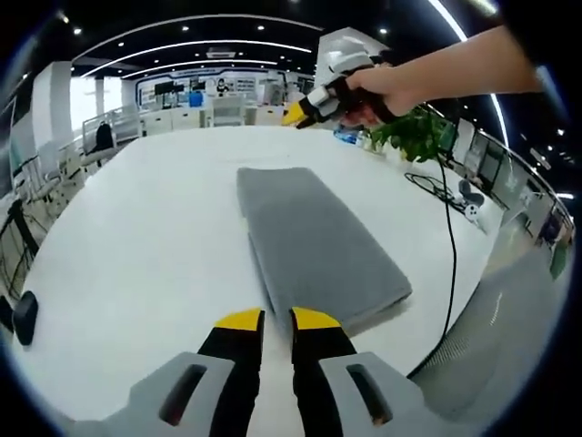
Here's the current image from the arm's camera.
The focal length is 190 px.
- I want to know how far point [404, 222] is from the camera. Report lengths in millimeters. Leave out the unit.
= 368
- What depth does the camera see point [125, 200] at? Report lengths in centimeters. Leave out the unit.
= 31.0
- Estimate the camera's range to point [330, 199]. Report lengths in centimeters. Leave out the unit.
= 35.7
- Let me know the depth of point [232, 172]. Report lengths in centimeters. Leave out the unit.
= 45.5
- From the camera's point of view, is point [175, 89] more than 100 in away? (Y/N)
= Y
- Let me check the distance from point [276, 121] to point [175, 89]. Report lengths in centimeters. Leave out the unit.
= 411.3
